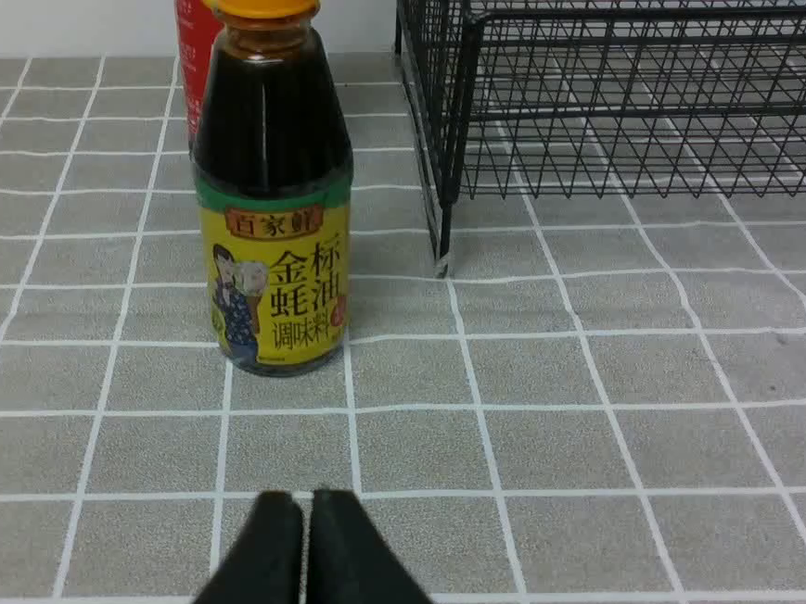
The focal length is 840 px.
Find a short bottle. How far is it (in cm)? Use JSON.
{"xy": [274, 213], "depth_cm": 28.3}
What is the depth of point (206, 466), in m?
0.30
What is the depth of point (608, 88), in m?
0.52
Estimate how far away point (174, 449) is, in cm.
30.8
